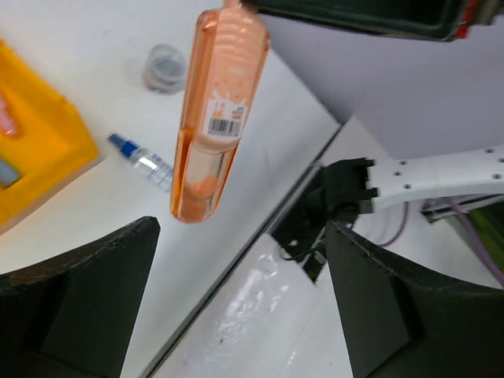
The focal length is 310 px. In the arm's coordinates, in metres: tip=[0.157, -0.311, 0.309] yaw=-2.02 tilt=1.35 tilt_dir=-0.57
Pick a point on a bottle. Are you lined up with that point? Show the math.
Bottle: pixel (231, 38)
Spot straight below the gripper: (134, 291)
Error right in the image ≈ -0.034 m (measured parallel to the ground, though from here the point appears right of the landing spot)
Error up in the image ≈ 0.043 m
Image right, in the arm's axes = (cos(yaw), sin(yaw)) = (cos(-2.02), sin(-2.02)) = (-0.434, -0.901)
Image up, in the arm's axes = (-sin(yaw), cos(yaw)) = (0.901, -0.434)
Move = error right × image right + error up × image up = -0.034 × (-0.434, -0.901) + 0.043 × (0.901, -0.434) = (0.053, 0.012) m
Goal = tip + move = (0.157, -0.311) + (0.053, 0.012) = (0.210, -0.299) m
Distance to move = √(0.053² + 0.012²) = 0.054 m
Lined up (within 0.02 m)? 0.054 ≥ 0.02, so no
